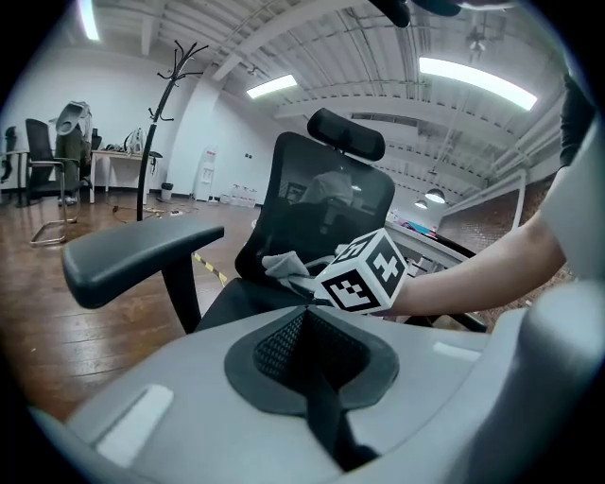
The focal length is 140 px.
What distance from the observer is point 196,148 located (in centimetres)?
226.5

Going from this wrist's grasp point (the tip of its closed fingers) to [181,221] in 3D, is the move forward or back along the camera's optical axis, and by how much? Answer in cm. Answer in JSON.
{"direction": "forward", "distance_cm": 6.9}

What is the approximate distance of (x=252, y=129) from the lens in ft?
9.974

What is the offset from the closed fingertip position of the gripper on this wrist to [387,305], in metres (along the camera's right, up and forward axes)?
(0.075, -0.014, 0.010)

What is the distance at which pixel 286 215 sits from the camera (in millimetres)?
443

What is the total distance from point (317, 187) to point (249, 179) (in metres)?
3.739

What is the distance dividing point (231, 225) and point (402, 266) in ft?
7.525

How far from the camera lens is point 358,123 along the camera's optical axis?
242.3cm

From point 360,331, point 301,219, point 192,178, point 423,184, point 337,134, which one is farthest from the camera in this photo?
point 423,184

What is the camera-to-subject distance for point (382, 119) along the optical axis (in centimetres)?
206.1

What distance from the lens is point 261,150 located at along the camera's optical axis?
3520mm

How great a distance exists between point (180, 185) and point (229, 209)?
1.189 m

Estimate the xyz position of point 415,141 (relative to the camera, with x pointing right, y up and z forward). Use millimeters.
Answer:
(2293, 1966, 2119)

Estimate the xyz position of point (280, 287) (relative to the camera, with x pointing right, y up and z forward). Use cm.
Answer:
(-7.5, -16.7, 45.4)

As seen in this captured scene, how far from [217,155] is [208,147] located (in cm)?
28.1

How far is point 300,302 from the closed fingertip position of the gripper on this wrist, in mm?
347

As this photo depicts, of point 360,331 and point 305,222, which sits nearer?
point 360,331

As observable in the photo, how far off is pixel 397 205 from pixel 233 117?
6130mm

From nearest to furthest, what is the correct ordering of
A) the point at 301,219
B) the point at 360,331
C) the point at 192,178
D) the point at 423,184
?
the point at 360,331 < the point at 301,219 < the point at 192,178 < the point at 423,184

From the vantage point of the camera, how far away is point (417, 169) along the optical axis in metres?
3.598

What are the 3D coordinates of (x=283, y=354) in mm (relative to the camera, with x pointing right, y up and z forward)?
(-13, -75, 76)

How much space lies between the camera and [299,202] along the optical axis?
45.7cm

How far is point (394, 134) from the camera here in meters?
2.255

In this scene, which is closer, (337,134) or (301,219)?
(301,219)

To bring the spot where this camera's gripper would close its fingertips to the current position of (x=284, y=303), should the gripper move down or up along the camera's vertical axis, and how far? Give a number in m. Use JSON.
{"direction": "down", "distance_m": 0.136}

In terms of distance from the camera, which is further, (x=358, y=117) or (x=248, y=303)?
(x=358, y=117)

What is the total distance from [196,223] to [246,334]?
0.674ft
